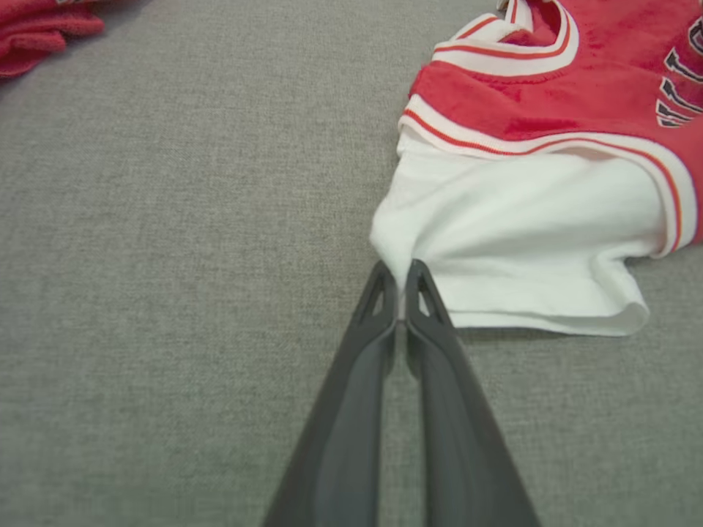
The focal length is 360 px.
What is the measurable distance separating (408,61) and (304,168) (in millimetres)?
108

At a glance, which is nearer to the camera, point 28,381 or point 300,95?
point 28,381

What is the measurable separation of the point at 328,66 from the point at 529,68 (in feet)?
0.38

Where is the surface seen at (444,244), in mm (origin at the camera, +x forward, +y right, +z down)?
(116, 31, -6)

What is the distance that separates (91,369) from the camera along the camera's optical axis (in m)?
0.11

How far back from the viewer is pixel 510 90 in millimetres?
186

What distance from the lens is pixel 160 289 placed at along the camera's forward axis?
4.98 inches

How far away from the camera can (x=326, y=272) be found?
0.13m

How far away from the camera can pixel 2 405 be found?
0.357ft

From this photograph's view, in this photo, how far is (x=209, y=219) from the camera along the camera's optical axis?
140mm

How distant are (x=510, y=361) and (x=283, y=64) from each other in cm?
18.5

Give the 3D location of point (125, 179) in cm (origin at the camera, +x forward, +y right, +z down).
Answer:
(14.6, -8.9, -3.3)

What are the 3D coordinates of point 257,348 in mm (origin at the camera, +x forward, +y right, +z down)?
(120, -30, 28)

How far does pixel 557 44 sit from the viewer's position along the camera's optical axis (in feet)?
0.69

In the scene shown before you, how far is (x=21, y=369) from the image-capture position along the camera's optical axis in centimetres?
11.3

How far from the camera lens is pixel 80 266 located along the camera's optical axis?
0.13 m

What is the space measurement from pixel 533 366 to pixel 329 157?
118mm

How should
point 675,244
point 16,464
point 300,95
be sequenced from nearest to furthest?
point 16,464 → point 675,244 → point 300,95

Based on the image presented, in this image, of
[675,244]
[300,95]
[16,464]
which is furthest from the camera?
[300,95]

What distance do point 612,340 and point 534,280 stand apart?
0.04 meters

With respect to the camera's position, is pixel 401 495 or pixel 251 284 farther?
pixel 251 284

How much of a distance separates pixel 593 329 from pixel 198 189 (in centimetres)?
16.3
